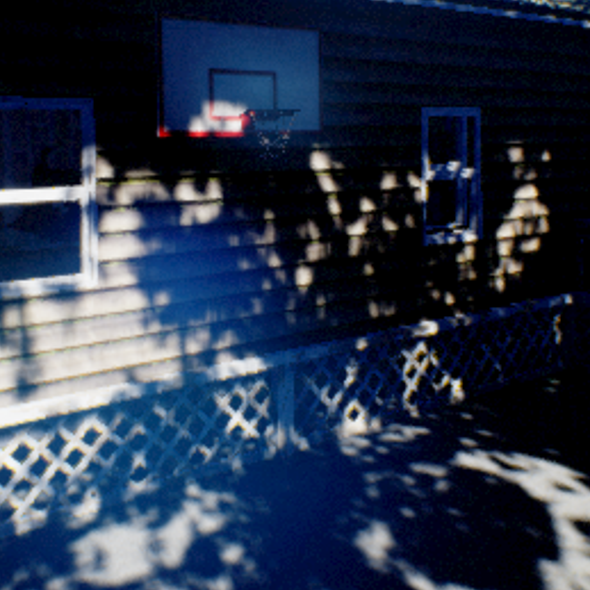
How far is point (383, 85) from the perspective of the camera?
7857mm

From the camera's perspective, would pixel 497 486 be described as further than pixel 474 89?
No

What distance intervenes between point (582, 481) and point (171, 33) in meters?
5.51

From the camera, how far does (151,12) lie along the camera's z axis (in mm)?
6044

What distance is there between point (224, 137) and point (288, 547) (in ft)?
11.6

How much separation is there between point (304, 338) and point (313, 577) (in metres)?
2.54

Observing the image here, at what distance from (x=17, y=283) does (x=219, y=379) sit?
2.25 m

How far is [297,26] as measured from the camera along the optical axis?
21.6 ft

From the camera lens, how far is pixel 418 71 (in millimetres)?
8143

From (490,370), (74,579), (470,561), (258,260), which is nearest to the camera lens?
(74,579)

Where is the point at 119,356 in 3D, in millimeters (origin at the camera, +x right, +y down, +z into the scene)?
(-1555, 509, 6415)

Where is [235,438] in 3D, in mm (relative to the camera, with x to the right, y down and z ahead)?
(-679, 1492, 8181)

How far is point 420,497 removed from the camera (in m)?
6.96

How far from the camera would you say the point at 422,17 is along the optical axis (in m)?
7.62

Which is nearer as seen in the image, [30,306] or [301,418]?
[30,306]

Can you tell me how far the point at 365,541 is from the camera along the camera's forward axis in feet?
20.4

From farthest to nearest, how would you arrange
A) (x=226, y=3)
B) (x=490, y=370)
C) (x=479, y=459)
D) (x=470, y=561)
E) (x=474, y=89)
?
(x=490, y=370) > (x=474, y=89) > (x=479, y=459) > (x=226, y=3) > (x=470, y=561)

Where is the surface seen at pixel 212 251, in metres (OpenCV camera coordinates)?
(-0.79, -0.43, 6.84)

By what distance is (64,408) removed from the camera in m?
6.07

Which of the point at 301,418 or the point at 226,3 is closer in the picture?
the point at 226,3

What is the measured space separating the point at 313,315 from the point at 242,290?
0.94 meters

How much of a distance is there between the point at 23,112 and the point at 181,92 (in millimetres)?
10538

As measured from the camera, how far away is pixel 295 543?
616cm
